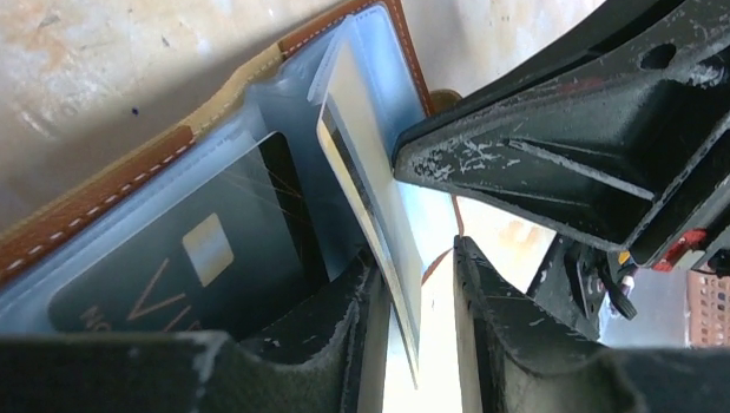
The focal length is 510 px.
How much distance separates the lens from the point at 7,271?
89 mm

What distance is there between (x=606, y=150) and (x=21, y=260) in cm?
14.6

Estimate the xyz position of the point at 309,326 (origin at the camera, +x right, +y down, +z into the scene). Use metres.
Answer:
(-0.009, 0.019, 0.084)

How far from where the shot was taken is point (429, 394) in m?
0.212

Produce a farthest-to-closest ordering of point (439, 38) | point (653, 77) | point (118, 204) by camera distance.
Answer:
point (439, 38) > point (653, 77) > point (118, 204)

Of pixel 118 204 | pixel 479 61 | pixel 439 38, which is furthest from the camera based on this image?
pixel 479 61

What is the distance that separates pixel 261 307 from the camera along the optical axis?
4.96 inches

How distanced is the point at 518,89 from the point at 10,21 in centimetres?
11.9

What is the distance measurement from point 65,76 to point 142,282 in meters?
0.041

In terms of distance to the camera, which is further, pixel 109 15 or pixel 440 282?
pixel 440 282

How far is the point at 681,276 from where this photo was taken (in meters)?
0.685

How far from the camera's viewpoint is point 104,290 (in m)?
0.097

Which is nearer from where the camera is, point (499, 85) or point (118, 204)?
point (118, 204)

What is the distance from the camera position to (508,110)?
140mm

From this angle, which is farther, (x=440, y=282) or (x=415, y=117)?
(x=440, y=282)

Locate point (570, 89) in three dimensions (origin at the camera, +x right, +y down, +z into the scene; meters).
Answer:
(0.056, -0.032, 0.132)

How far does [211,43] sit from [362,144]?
44mm

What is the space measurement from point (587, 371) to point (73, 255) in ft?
0.281

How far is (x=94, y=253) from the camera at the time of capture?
0.312ft

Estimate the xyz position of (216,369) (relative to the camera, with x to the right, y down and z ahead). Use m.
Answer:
(-0.011, 0.012, 0.039)

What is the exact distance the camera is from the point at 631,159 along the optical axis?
0.493 ft

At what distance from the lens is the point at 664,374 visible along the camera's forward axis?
31 millimetres

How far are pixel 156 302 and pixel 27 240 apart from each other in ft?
0.080
